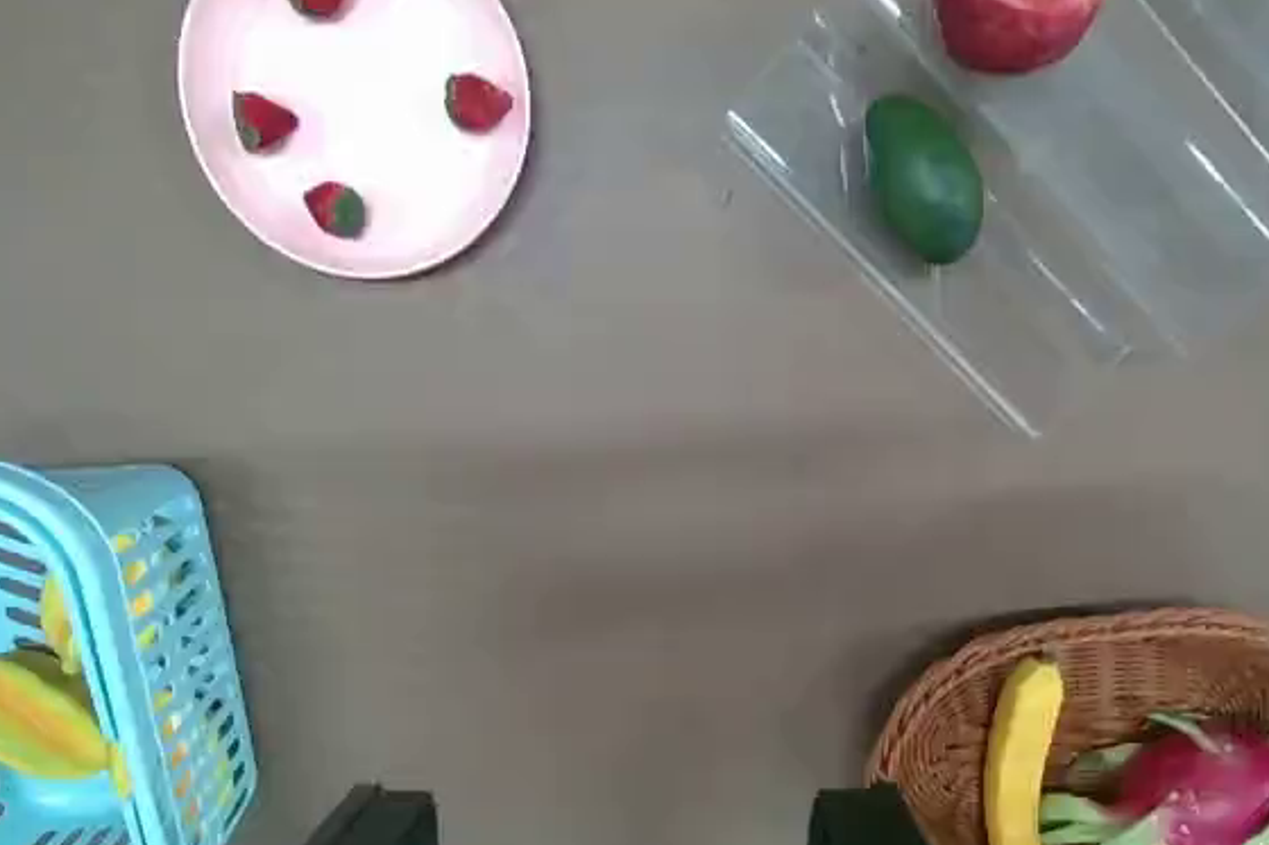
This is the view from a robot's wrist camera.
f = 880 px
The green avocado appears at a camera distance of 471 millimeters.
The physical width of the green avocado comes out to 55 millimeters.
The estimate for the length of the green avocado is 94 millimeters.
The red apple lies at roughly 387 millimeters from the camera.
